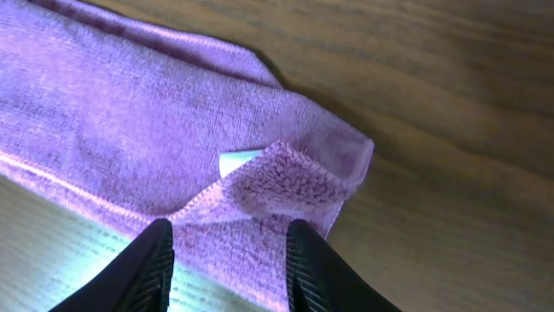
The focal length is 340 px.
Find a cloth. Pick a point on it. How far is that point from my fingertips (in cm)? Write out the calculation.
Where the fingertips would meet: pixel (227, 246), depth ≈ 9.5 cm
Cloth: pixel (99, 102), depth ≈ 18.6 cm
Ahead = object depth − fingertip depth = 18.6 − 9.5 = 9.1 cm
Right of the fingertips ≈ -7.0 cm
Down from the fingertips ≈ -4.5 cm
Total distance = √(ahead² + right² + down²) = √(9.1² + (-7.0)² + (-4.5)²) = 12.3 cm
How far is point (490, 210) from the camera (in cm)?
15.4
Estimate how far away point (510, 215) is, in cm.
15.3
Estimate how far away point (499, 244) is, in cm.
15.1
